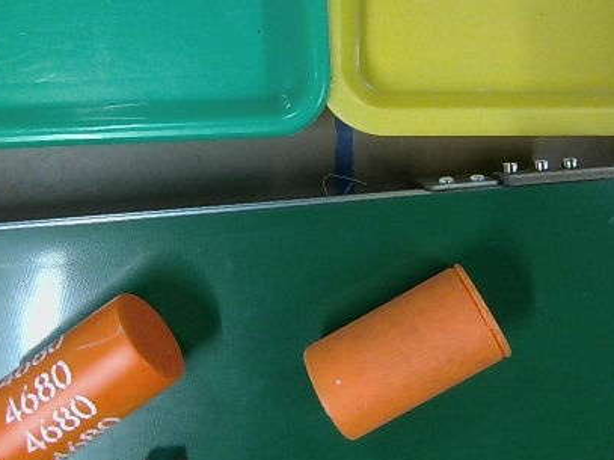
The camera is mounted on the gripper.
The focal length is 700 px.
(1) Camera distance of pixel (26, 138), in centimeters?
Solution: 36.5 centimeters
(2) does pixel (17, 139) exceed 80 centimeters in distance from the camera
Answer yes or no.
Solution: no
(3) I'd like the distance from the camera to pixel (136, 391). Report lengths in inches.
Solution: 12.4 inches
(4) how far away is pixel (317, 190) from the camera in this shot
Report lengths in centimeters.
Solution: 39.3 centimeters
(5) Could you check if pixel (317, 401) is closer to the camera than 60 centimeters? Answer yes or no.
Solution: yes
